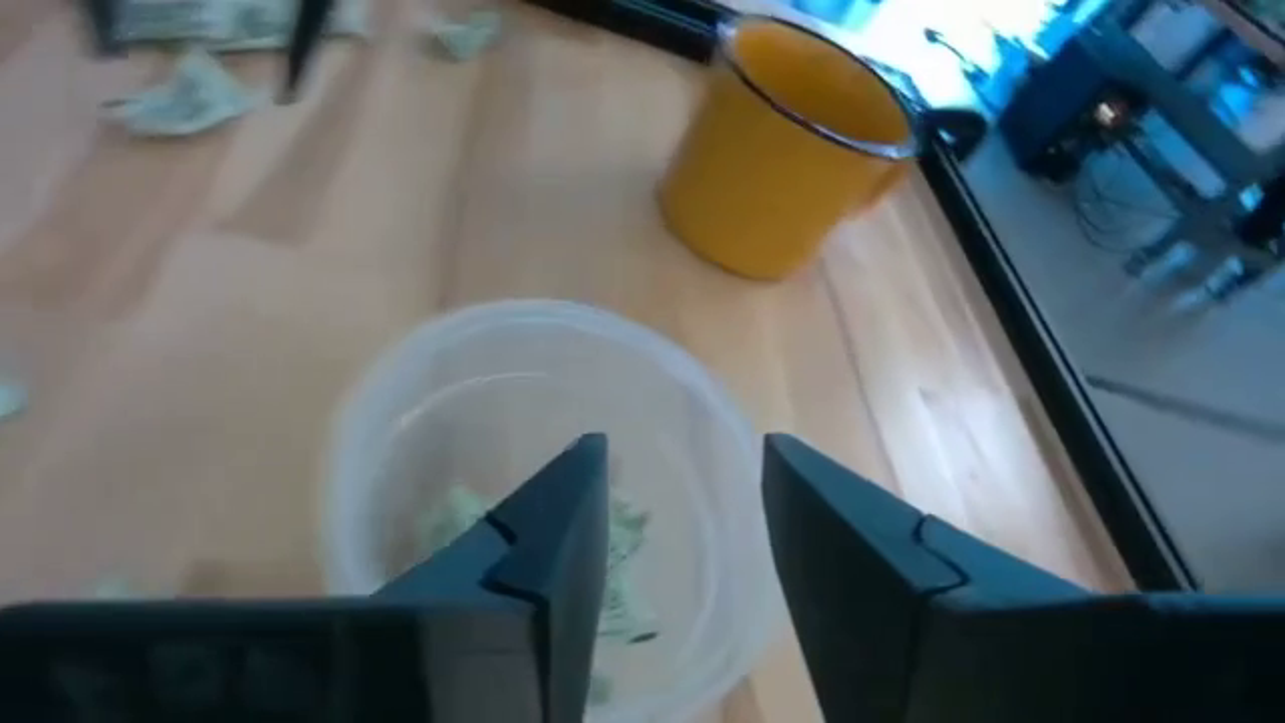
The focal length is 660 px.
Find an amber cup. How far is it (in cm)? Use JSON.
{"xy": [788, 145], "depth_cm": 29.0}
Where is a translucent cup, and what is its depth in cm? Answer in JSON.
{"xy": [482, 426], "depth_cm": 19.0}
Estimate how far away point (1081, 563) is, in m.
0.32
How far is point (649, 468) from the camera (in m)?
0.20
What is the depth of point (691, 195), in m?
0.34
